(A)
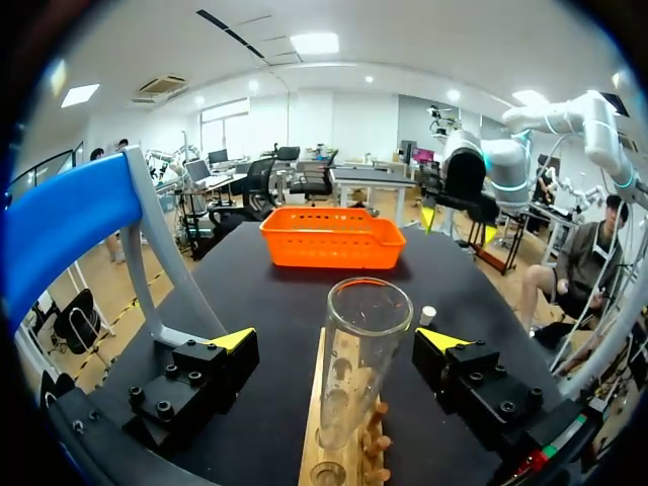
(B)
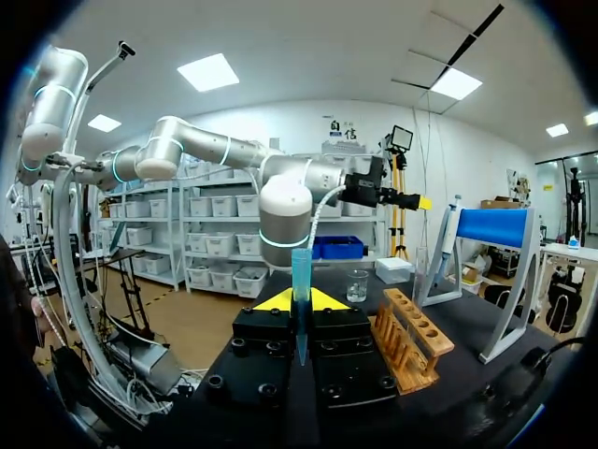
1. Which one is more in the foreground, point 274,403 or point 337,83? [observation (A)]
point 274,403
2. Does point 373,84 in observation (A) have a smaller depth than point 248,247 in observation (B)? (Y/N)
N
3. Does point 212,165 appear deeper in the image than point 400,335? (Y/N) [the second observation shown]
Y
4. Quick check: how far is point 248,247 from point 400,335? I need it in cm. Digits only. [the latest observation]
198
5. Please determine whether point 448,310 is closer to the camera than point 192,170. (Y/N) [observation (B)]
Y
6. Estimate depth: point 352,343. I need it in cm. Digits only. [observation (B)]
8
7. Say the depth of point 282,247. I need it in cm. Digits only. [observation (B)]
36
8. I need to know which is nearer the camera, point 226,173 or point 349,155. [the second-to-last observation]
point 226,173
